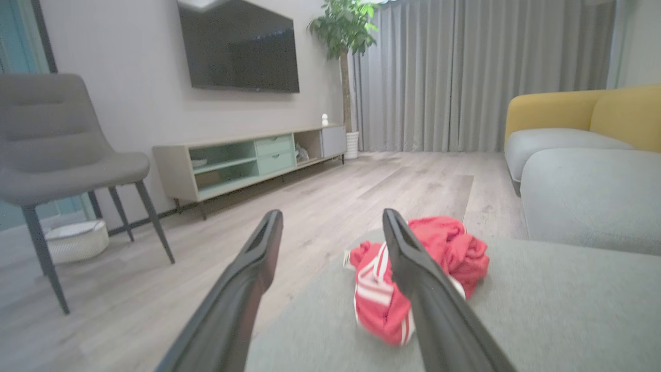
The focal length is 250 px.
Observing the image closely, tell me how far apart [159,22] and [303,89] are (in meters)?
1.549

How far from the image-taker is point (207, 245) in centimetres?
134.4

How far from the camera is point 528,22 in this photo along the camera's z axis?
8.879 ft

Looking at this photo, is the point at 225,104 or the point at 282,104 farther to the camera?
the point at 282,104

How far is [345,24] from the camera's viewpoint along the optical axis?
287.7cm

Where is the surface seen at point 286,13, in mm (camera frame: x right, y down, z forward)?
(-463, -1934, 2593)

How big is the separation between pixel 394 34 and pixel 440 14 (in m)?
0.618

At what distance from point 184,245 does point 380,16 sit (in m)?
3.818

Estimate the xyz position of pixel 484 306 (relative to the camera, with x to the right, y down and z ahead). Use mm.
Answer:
(174, 123, 280)

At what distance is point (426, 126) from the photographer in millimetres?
3569

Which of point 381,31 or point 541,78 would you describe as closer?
point 541,78

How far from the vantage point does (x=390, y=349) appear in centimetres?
24.9

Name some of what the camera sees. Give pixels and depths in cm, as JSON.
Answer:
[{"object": "low media console", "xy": [247, 157], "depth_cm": 203.5}, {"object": "flat television", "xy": [237, 49], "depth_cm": 201.3}, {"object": "yellow-backed sofa", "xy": [548, 111], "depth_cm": 222.0}, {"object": "red garment", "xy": [454, 250], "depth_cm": 29.9}, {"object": "grey seat cushion", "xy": [567, 299], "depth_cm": 27.1}, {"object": "potted tree", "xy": [343, 31], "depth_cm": 289.9}]

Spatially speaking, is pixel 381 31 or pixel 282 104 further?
pixel 381 31

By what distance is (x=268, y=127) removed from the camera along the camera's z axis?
2530 mm

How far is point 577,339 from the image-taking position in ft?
0.734

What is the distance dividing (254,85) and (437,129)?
8.294 feet

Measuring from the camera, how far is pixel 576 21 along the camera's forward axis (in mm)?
2496
